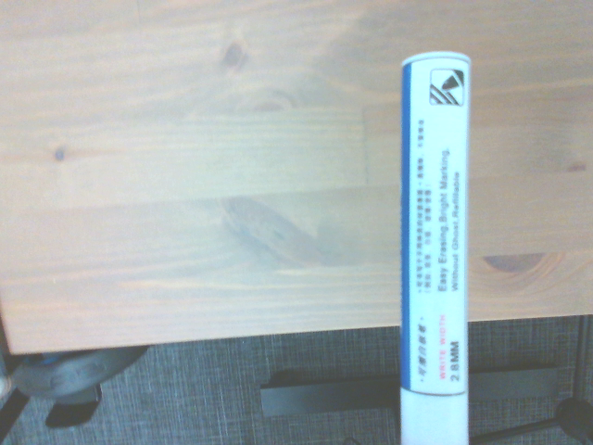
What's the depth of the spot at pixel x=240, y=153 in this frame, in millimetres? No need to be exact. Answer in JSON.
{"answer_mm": 318}
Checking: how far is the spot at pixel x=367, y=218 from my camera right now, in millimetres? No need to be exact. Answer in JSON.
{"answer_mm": 323}
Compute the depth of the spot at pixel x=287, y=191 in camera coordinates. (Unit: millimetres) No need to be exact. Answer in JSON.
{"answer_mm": 322}
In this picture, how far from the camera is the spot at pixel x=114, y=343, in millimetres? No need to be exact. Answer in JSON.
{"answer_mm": 349}
